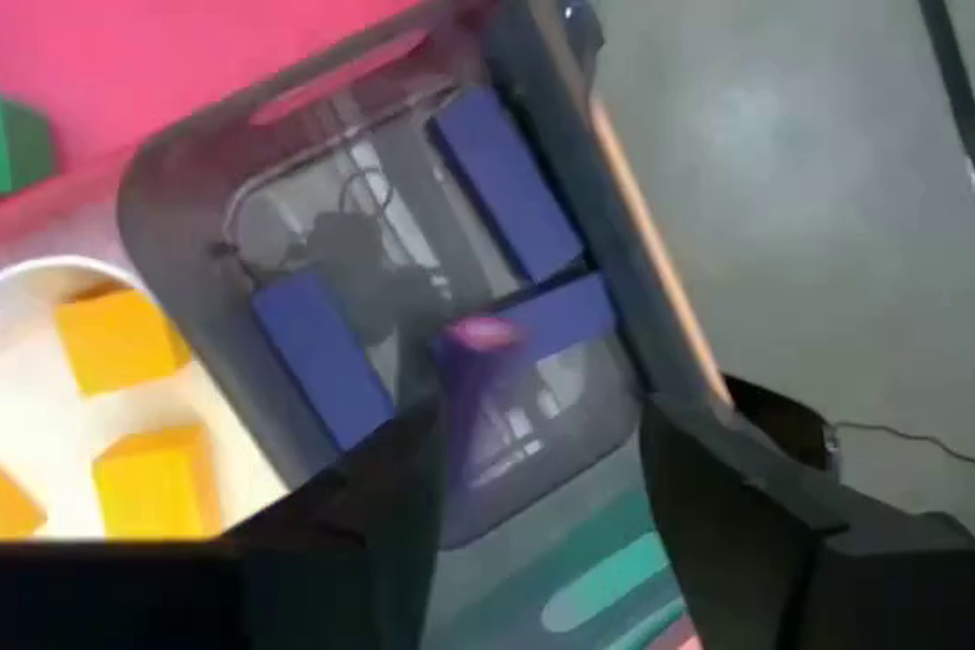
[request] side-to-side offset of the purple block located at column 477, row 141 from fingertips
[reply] left by 11 mm
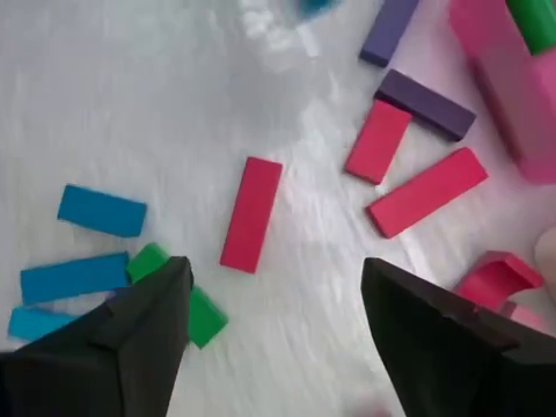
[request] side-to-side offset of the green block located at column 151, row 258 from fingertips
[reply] left by 85 mm
